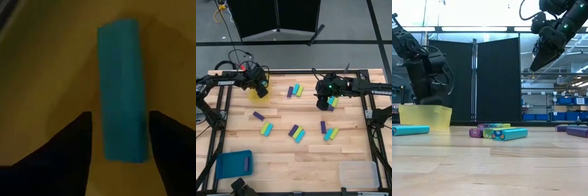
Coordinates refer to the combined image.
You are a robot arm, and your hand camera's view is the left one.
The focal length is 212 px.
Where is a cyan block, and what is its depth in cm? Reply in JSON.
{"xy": [121, 89], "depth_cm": 11.5}
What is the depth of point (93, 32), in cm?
13.9
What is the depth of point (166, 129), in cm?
8.3
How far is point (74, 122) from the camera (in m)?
0.090
